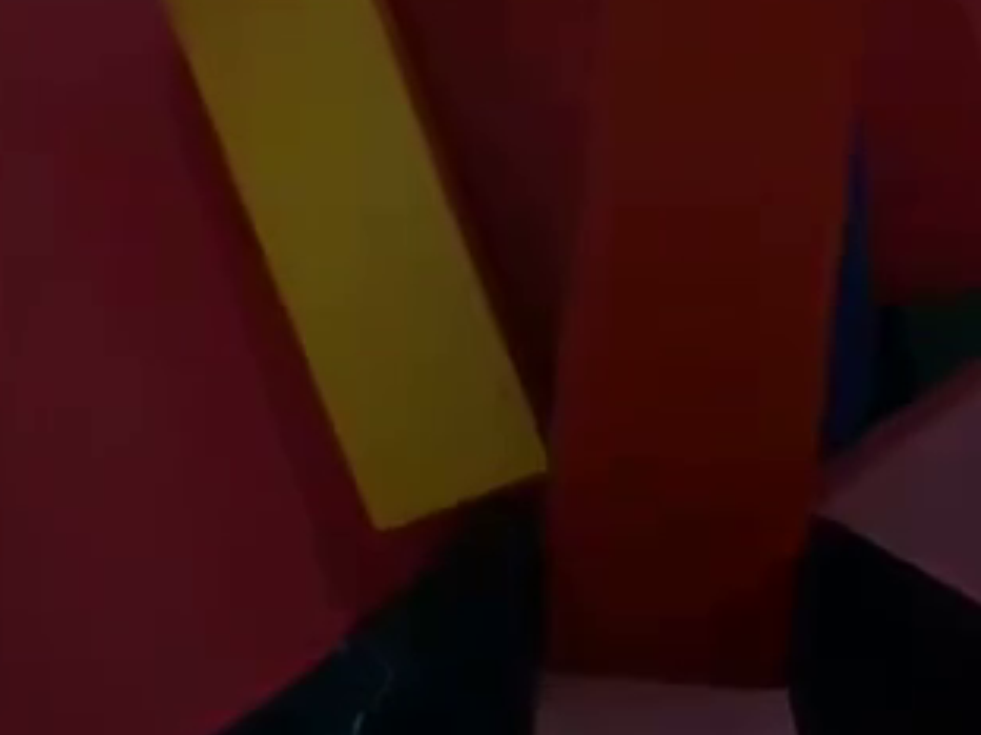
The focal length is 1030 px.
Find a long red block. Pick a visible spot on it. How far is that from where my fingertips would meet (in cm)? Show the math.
Where the fingertips would meet: at (668, 549), depth ≈ 10.9 cm
Long red block: at (689, 414), depth ≈ 9.4 cm
Forward = object depth - fingertip depth = 9.4 - 10.9 = -1.5 cm
Right of the fingertips ≈ 0.1 cm
Down from the fingertips ≈ -1.5 cm
Distance = √(forward² + right² + down²) = √((-1.5)² + 0.1² + (-1.5)²) = 2.1 cm
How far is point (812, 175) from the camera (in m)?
0.092
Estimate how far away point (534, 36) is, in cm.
12.9
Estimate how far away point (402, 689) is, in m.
0.066
